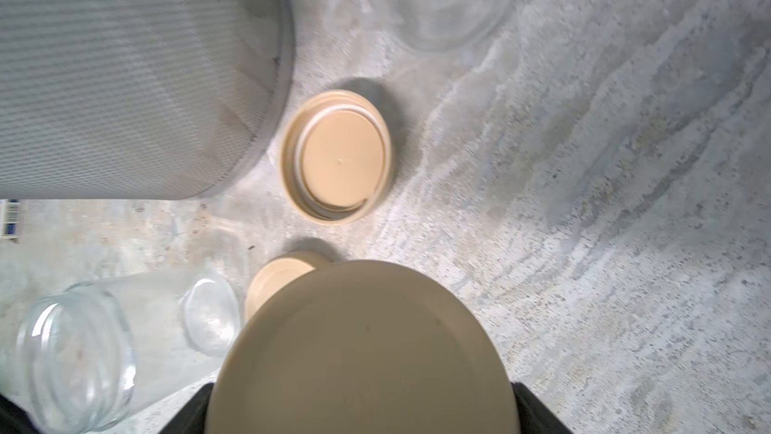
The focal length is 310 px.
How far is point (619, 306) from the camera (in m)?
0.17
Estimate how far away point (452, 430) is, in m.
0.07
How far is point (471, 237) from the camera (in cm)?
19.5
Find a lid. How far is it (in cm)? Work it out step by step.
Position in the image: (361, 407)
Endpoints: (216, 383), (509, 383)
Size in pixels = 509 - 216 = 293 px
Actual size ≈ 7.2 cm
Distance = focal length · actual size / size in pixels = 310 · 7.2 / 293 = 7.6 cm
